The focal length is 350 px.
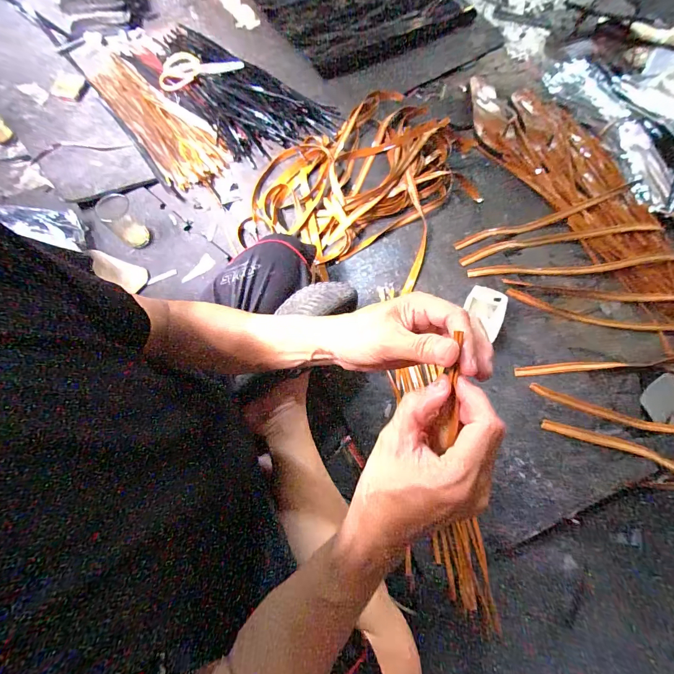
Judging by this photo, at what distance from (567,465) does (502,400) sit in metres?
0.137

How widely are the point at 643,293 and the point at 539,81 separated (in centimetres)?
63.3

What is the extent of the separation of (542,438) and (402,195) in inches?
21.46

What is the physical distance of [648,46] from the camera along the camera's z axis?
0.987 m

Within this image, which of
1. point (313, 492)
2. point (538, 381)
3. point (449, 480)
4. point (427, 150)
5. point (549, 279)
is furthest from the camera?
point (427, 150)

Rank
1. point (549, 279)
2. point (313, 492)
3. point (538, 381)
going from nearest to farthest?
point (313, 492) → point (538, 381) → point (549, 279)

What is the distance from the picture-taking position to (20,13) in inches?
41.52

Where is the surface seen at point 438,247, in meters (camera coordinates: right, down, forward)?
(0.212, -0.186, 0.728)

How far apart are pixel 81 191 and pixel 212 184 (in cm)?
28.8

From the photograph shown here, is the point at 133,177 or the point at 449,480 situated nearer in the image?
the point at 449,480

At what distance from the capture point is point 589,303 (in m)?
0.699

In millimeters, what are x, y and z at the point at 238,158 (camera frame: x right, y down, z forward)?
(-237, -428, 839)

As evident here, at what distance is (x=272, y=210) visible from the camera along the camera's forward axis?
0.768 meters

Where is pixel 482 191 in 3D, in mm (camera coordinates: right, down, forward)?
(332, -330, 797)

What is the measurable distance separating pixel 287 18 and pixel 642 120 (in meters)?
0.999

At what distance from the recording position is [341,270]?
72.6 cm

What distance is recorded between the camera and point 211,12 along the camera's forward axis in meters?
1.124

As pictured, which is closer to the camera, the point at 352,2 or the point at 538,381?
the point at 538,381

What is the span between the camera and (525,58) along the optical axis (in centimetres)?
96.3

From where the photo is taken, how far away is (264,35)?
105.7 centimetres

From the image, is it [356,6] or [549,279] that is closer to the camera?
[549,279]

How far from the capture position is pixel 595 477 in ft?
1.852

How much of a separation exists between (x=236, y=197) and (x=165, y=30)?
2.205 ft
